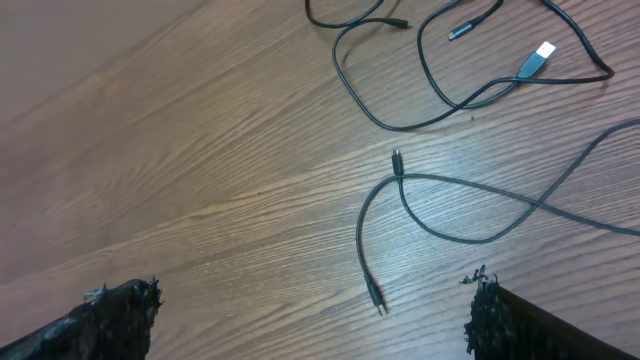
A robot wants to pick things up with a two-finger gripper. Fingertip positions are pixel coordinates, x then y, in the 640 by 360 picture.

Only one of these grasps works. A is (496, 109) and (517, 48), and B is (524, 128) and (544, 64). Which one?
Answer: A

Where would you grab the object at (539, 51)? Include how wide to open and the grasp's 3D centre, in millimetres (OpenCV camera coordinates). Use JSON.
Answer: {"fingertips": [[499, 76], [515, 96]], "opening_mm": 29, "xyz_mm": [208, -100, 352]}

